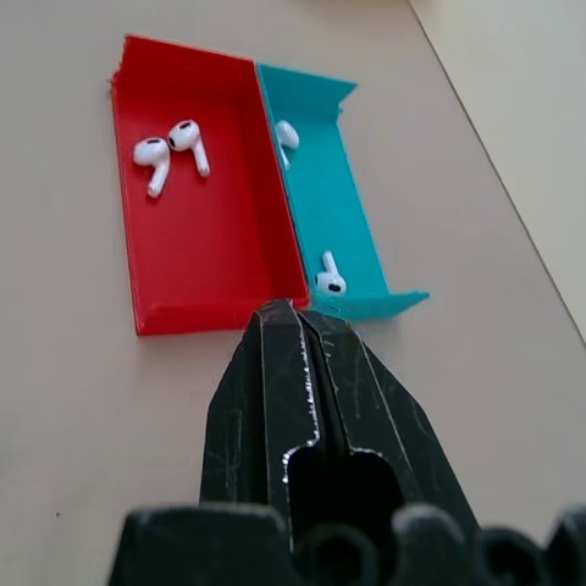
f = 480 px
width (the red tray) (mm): 81
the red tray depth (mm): 251
